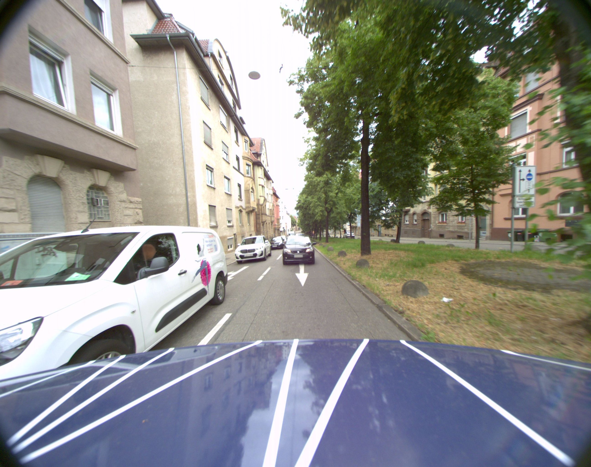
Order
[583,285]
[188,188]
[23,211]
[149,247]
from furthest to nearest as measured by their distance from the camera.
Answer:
[188,188] → [23,211] → [149,247] → [583,285]

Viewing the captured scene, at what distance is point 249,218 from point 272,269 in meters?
20.8

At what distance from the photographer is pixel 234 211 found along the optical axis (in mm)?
22164

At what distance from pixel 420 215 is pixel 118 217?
34.5 meters

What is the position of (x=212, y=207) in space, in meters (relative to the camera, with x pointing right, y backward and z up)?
(-6.81, -16.75, 2.29)

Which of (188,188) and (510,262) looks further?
(188,188)

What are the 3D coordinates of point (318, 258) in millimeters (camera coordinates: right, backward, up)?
(1399, -13214, -1456)

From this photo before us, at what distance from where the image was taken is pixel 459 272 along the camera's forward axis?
6138 millimetres

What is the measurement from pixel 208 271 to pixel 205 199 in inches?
496

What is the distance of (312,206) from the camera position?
2193cm

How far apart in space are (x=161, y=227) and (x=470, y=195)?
17728mm

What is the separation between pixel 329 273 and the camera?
826 cm

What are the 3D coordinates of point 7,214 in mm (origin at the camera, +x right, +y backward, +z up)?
(-6900, -4955, 514)

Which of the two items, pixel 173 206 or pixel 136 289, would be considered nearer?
pixel 136 289

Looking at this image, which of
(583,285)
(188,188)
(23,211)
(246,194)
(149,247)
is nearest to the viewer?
(583,285)

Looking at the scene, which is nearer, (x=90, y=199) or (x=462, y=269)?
(x=462, y=269)

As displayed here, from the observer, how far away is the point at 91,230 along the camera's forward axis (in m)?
7.17

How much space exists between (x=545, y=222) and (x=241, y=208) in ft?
81.3

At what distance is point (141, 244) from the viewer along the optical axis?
2.71m

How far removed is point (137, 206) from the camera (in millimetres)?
8880

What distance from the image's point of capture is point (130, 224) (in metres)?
8.51

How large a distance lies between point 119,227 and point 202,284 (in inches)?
260

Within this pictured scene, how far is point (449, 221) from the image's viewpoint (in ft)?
82.5
